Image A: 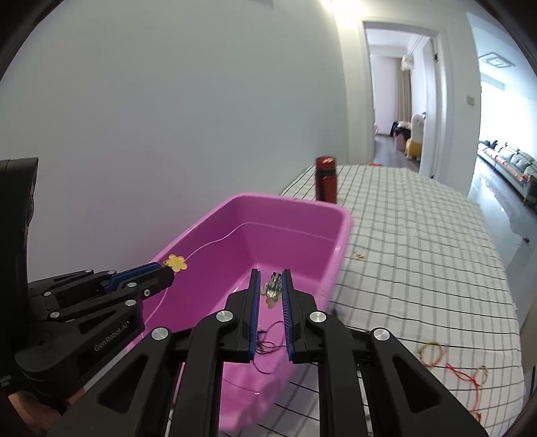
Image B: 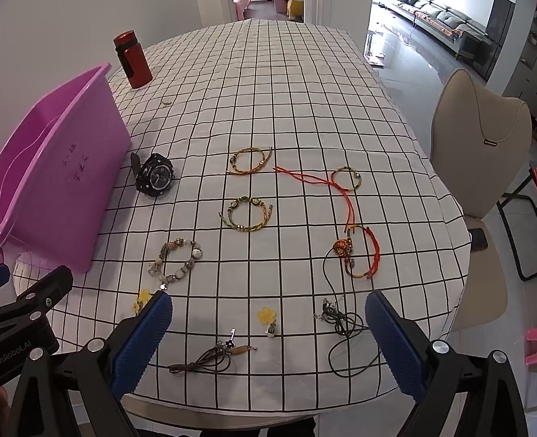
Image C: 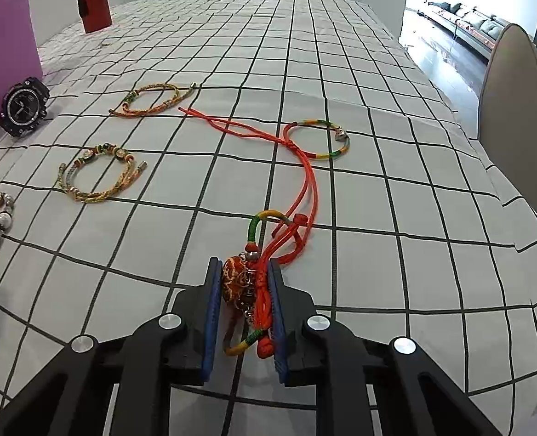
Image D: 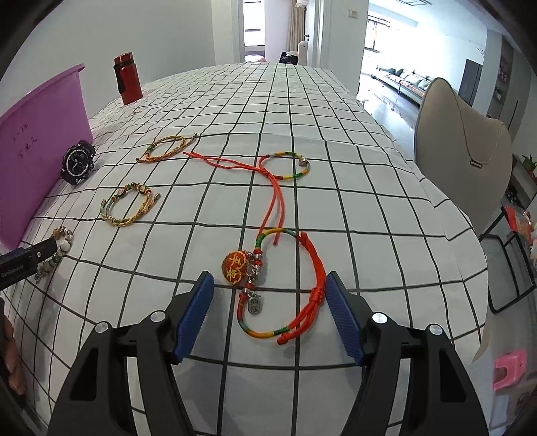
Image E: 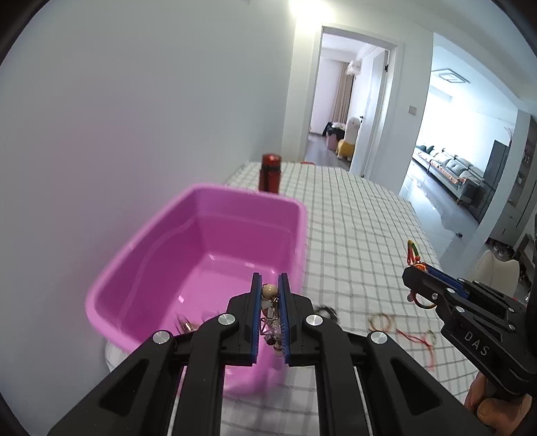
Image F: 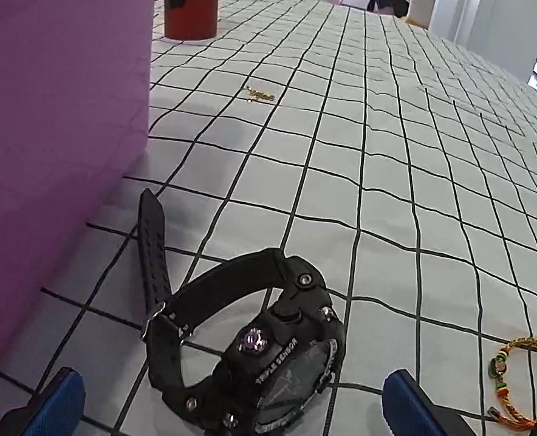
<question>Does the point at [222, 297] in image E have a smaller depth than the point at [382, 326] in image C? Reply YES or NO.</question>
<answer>NO</answer>
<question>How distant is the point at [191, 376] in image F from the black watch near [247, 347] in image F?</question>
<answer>5.6 cm</answer>
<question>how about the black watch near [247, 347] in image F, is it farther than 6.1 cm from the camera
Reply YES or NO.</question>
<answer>YES</answer>
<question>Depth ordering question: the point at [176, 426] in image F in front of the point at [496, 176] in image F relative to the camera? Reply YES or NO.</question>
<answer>YES</answer>
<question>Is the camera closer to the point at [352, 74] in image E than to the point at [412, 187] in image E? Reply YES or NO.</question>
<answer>NO</answer>
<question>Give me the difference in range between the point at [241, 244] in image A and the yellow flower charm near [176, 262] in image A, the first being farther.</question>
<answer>27.9 cm</answer>
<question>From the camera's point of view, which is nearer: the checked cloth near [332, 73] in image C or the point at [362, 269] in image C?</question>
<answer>the point at [362, 269] in image C</answer>
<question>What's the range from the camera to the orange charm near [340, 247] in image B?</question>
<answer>29.7 cm</answer>
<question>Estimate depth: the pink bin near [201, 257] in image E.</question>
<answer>49.0 cm</answer>
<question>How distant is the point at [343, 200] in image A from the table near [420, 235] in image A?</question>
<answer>30.7 cm</answer>
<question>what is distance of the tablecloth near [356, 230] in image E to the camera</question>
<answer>67.6 cm</answer>
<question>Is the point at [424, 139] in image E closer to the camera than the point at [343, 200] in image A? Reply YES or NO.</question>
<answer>NO</answer>
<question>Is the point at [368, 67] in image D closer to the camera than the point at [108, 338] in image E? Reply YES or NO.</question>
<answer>NO</answer>
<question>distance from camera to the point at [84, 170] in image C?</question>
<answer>17.6 cm</answer>
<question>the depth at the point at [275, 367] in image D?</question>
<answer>9.4 cm</answer>
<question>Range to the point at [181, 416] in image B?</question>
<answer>21.0 cm</answer>
